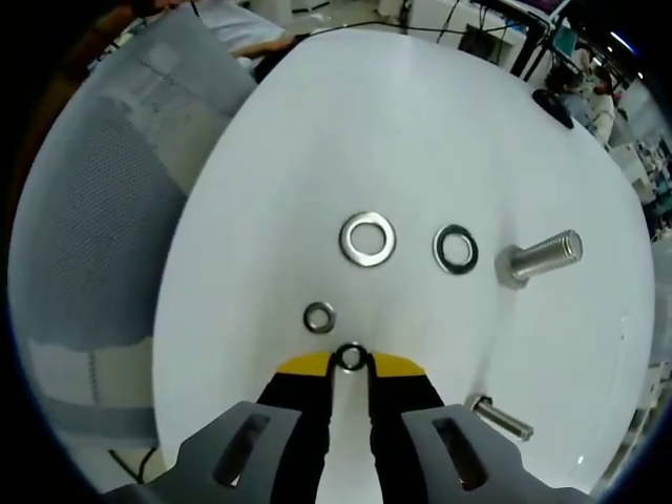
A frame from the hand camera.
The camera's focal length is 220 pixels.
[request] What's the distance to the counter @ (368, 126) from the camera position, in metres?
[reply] approximately 0.163 m
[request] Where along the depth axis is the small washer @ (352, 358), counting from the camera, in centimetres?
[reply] approximately 12.0 cm
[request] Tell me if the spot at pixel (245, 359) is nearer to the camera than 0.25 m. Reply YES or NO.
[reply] YES
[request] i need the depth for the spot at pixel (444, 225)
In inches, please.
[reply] approximately 5.5 in
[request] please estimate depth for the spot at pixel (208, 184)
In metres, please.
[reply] approximately 0.153 m
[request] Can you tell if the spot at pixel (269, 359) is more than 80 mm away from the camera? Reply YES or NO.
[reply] YES
